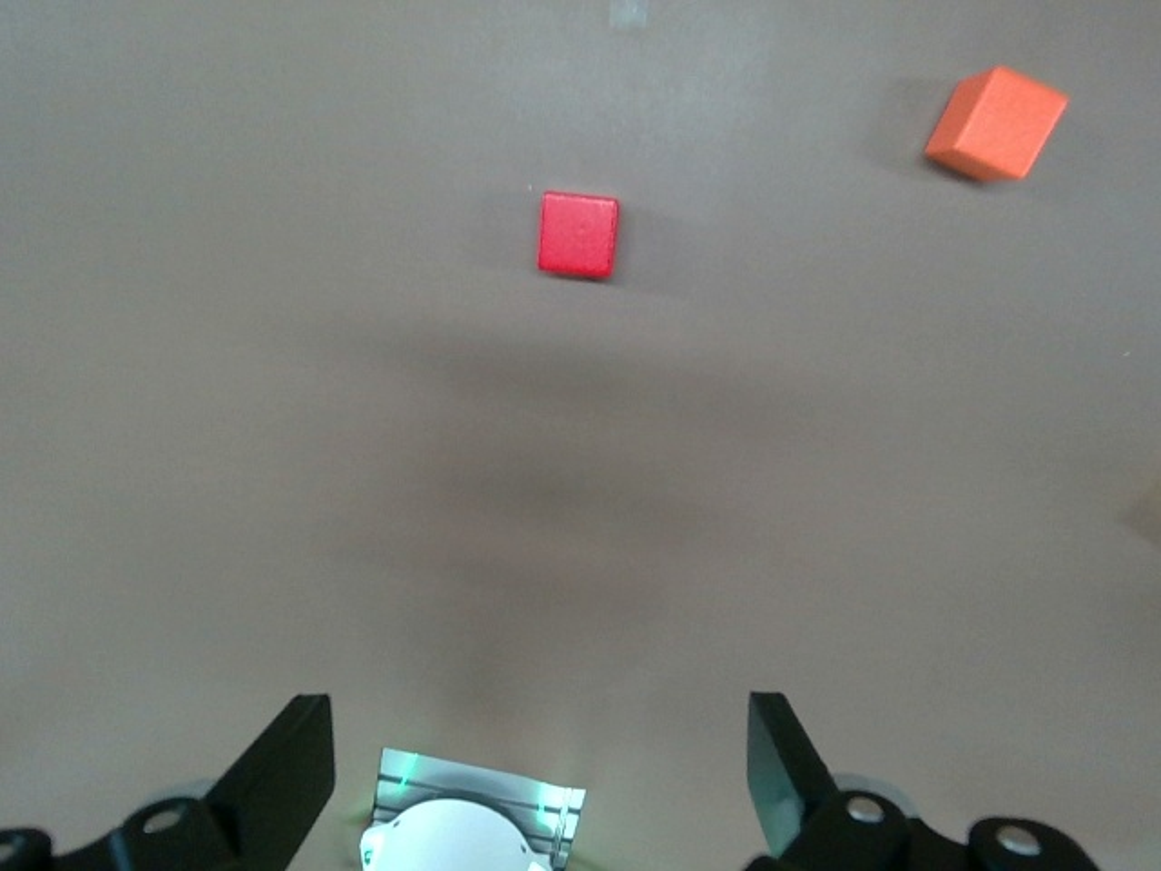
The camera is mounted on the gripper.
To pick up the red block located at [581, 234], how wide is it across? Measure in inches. 2.0 inches
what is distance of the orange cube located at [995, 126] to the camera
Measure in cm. 42.1 centimeters
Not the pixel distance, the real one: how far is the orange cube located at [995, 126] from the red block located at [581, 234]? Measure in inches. 10.2 inches
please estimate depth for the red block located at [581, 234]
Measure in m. 0.454 meters
